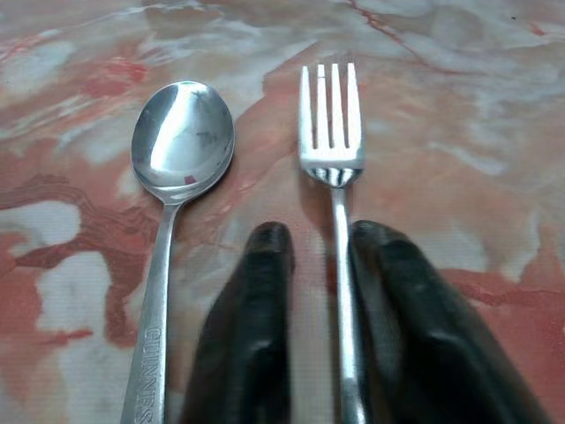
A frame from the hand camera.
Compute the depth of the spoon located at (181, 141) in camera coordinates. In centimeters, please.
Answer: 13.5 cm
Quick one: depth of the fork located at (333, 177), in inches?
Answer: 5.1 in
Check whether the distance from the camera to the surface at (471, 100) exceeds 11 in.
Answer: No
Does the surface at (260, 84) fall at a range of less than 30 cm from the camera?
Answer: Yes
